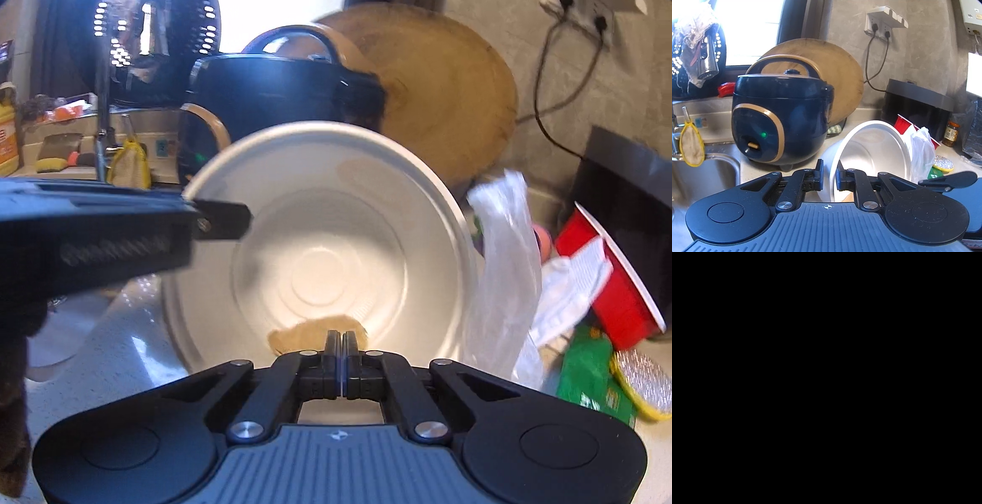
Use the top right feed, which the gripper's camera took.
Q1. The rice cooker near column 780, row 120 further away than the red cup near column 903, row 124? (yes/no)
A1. no

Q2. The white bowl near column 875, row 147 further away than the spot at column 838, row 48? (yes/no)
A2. no

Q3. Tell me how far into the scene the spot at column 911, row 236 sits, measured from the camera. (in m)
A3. Its depth is about 0.036 metres.

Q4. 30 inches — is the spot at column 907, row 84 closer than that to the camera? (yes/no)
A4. yes

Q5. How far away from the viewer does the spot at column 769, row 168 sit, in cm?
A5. Estimated at 27.9 centimetres.

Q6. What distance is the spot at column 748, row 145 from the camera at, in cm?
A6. It's roughly 22.8 centimetres from the lens.

